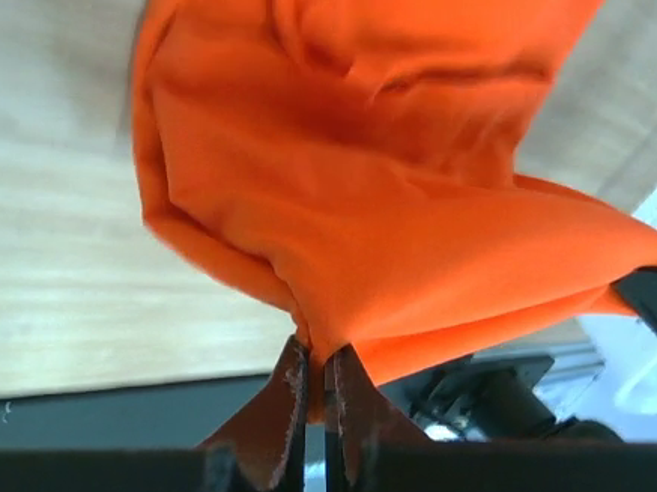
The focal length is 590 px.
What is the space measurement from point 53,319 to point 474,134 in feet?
0.695

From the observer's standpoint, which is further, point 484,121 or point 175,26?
point 484,121

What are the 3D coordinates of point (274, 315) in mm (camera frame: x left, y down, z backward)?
(30, 38, -323)

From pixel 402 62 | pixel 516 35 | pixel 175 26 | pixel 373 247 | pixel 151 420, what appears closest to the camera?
pixel 373 247

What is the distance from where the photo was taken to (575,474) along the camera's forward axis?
1.27 inches

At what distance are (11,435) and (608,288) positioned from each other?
287mm

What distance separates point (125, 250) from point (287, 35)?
107 millimetres

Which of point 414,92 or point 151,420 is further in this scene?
point 151,420

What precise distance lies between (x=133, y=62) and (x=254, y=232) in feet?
0.244

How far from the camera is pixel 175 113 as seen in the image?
0.198 meters

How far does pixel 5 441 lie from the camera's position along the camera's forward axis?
269 mm

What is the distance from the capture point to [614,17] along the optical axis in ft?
1.045

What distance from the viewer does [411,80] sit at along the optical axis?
258 mm

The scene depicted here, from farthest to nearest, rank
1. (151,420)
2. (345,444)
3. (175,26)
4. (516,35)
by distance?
(151,420), (516,35), (175,26), (345,444)

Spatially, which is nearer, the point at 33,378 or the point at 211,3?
the point at 211,3

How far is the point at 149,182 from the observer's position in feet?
0.678

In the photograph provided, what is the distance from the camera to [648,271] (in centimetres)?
26.8

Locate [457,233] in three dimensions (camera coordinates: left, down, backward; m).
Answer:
(-0.040, -0.004, -0.185)

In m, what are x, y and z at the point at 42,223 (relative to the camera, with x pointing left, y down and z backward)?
(0.104, -0.008, -0.216)

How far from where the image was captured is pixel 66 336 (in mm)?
254

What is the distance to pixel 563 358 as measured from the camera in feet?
2.095

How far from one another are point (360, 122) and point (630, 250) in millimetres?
124

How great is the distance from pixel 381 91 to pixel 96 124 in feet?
0.373
